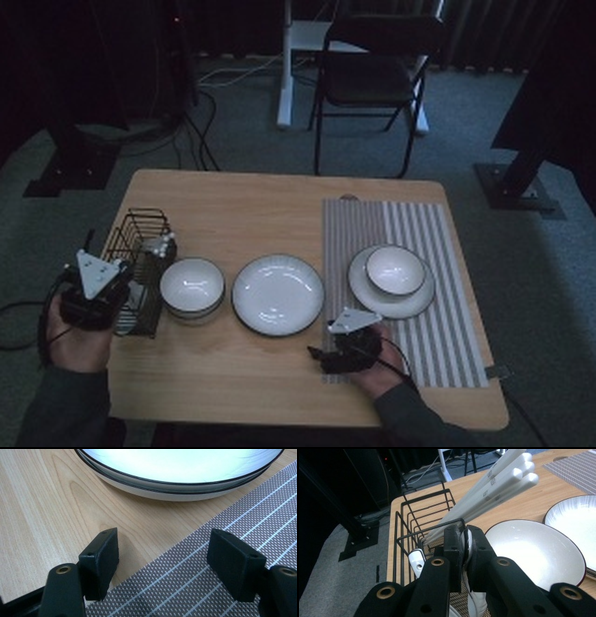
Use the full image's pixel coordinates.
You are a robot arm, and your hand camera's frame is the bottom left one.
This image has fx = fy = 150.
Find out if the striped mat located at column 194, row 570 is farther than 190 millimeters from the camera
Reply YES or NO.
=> NO
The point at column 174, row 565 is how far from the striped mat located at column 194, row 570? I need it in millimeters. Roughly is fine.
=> 14
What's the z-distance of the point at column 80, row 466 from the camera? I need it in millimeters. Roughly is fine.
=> 153
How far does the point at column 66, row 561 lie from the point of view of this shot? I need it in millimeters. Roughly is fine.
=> 105
